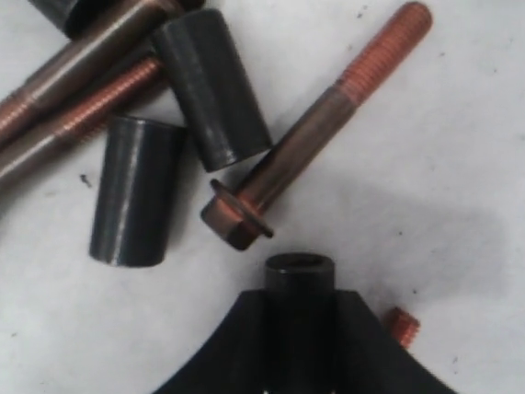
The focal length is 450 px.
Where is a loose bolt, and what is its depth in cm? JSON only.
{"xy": [313, 138], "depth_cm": 11.2}
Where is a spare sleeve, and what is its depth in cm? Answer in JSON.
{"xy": [139, 193], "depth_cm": 10.3}
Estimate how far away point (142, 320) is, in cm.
12.0
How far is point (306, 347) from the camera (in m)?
0.105
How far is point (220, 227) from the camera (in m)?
0.109
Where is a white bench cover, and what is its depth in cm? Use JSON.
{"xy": [515, 110], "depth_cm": 12.3}
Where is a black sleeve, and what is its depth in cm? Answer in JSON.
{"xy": [299, 271], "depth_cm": 10.4}
